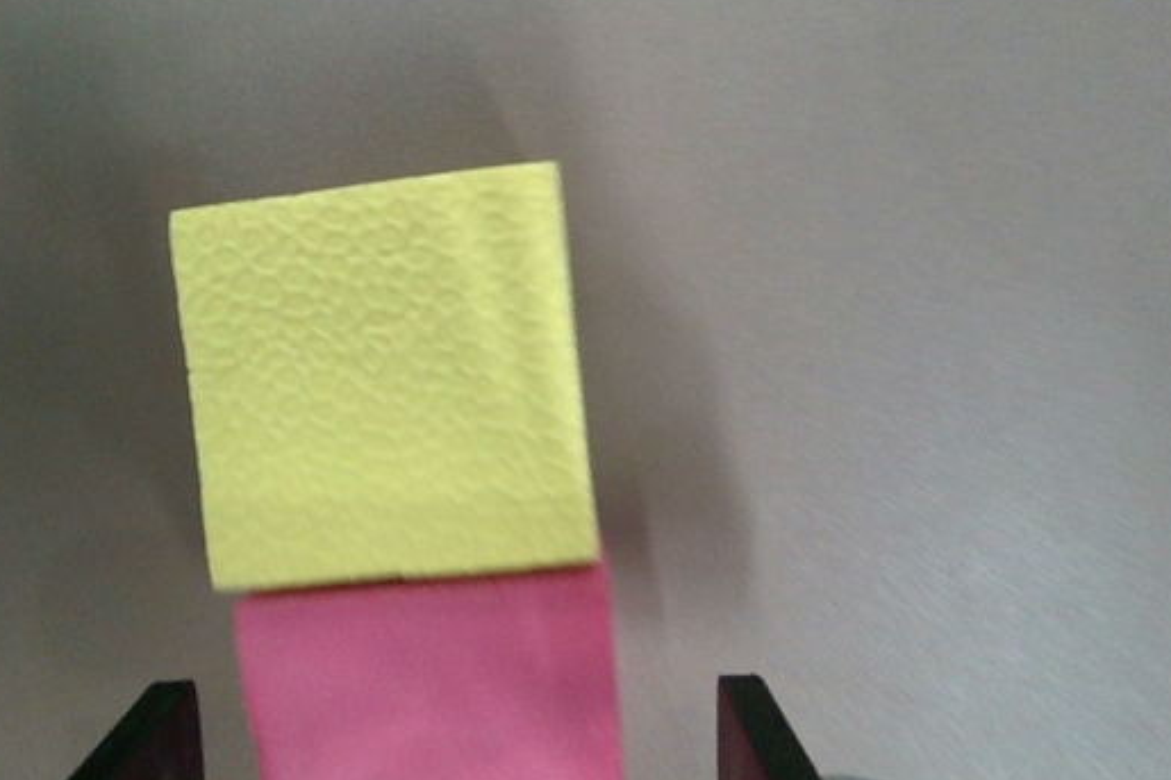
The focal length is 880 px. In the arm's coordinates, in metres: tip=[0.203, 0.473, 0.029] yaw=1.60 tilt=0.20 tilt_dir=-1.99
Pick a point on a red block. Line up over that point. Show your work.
Red block: pixel (428, 742)
Spot straight below the gripper: (461, 689)
Offset right in the image ≈ 0.001 m
Offset up in the image ≈ 0.002 m
Image right, in the arm's axes = (cos(yaw), sin(yaw)) = (cos(1.60), sin(1.60)) = (-0.029, 1.000)
Image up, in the arm's axes = (-sin(yaw), cos(yaw)) = (-1.000, -0.029)
Move = offset right · image right + offset up · image up = 0.001 · (-0.029, 1.000) + 0.002 · (-1.000, -0.029) = (-0.002, 0.001) m
Target = tip + move = (0.203, 0.473) + (-0.002, 0.001) = (0.201, 0.474) m
Distance to move = √((-0.002)² + 0.001²) = 0.002 m
Lined up before the move (within 0.02 m)? 0.002 < 0.02, so yes
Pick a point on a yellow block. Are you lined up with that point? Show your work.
Yellow block: pixel (383, 374)
Spot straight below the gripper: (461, 689)
Offset right in the image ≈ -0.004 m
Offset up in the image ≈ 0.060 m
Image right, in the arm's axes = (cos(yaw), sin(yaw)) = (cos(1.60), sin(1.60)) = (-0.029, 1.000)
Image up, in the arm's axes = (-sin(yaw), cos(yaw)) = (-1.000, -0.029)
Move = offset right · image right + offset up · image up = -0.004 · (-0.029, 1.000) + 0.060 · (-1.000, -0.029) = (-0.060, -0.006) m
Target = tip + move = (0.203, 0.473) + (-0.060, -0.006) = (0.143, 0.467) m
Distance to move = √((-0.060)² + (-0.006)²) = 0.060 m
Lined up (within 0.02 m)? 0.060 ≥ 0.02, so no
